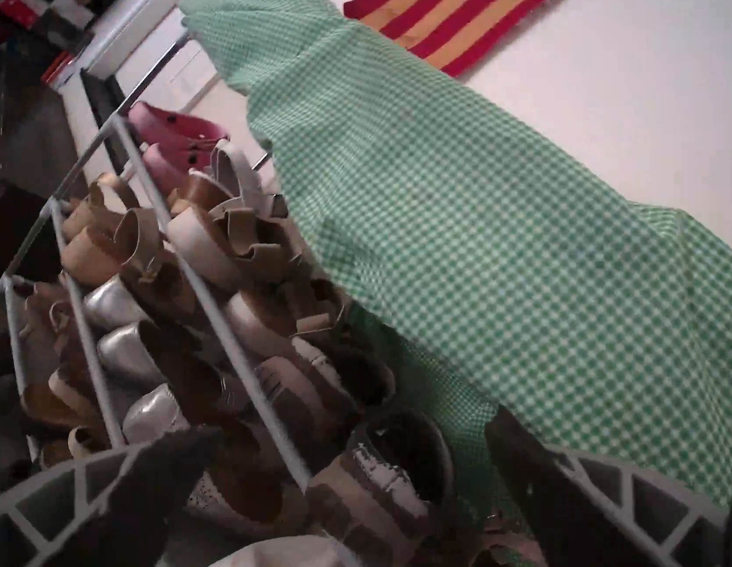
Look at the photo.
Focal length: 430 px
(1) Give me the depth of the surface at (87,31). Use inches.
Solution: Looks like 67.2 in.
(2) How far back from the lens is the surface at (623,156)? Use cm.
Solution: 58.2 cm, roughly.
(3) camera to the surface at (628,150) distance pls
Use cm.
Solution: I'd say 58.2 cm.
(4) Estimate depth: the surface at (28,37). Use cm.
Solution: Estimated at 157.9 cm.
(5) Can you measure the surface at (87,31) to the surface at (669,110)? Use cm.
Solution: roughly 220.3 cm
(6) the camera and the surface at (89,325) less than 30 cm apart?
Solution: No
